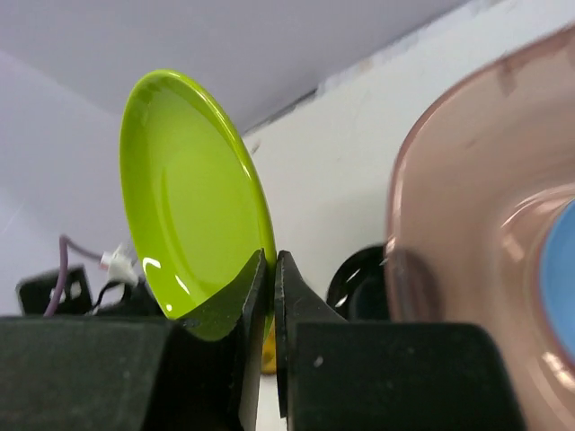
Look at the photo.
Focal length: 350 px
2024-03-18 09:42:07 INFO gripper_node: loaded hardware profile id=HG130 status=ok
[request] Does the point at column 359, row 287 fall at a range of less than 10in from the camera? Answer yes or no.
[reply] no
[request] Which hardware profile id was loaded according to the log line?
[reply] The loaded hardware profile id was HG130.
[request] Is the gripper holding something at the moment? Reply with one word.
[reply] Yes
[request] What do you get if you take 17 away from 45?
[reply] It's 28
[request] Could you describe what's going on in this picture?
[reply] A dark gripper is holding a bright, glossy round dish by its edge above a pale surface. A large pinkish-tan container with something blue inside sits on the right, and some dark items and a purple cable are blurred on the left.
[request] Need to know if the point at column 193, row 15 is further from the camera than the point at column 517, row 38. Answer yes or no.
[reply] yes
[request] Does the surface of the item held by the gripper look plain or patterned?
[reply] It looks plain and glossy, with a few bright reflections.
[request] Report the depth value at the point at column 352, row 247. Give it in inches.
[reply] 19.3in
